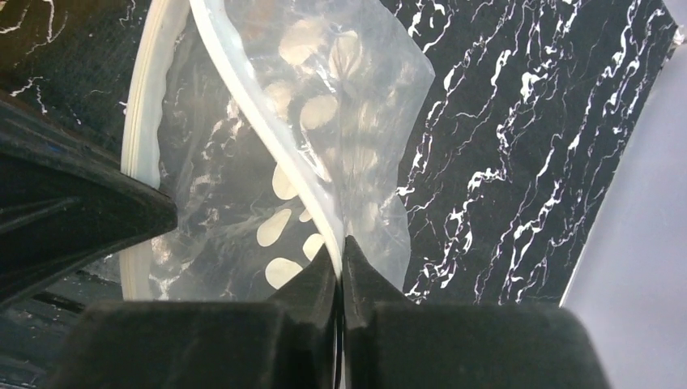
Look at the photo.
- pixel column 491, row 257 z-depth: 45.3 centimeters
- pixel column 578, row 312 distance from lens: 54.3 centimeters
- depth to pixel column 433, row 248: 41.2 centimeters
- pixel column 587, row 305 distance to camera: 54.2 centimeters
- closest between pixel column 57, row 308 and pixel column 639, row 96: Pixel column 57, row 308
- pixel column 628, row 93 ↔ pixel column 57, row 308 distance: 76.4 centimeters
